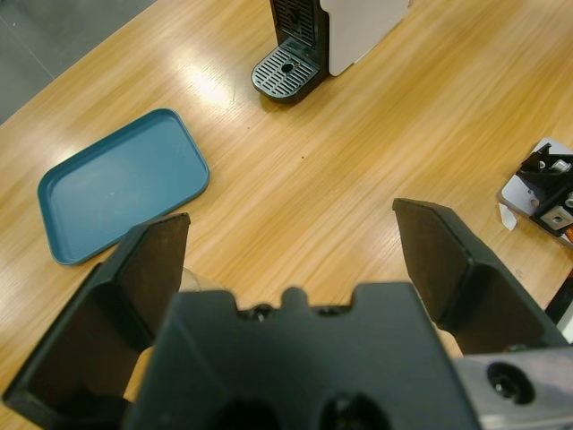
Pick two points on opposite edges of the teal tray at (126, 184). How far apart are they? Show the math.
Actual size ≈ 24.5 cm
Edge pixels: (45, 227), (193, 142)
Size in the image = √((193 - 45)² + (227 - 142)²) = 171 px
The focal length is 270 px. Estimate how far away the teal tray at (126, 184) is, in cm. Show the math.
Depth = focal length × actual size / size in the image = 270 × 24.5 / 171 = 38.7 cm
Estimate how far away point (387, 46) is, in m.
0.411
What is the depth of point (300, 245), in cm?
33.1
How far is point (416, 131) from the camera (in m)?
0.360
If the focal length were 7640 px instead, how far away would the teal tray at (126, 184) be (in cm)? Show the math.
Depth = focal length × actual size / size in the image = 7640 × 24.5 / 171 = 1094.6 cm
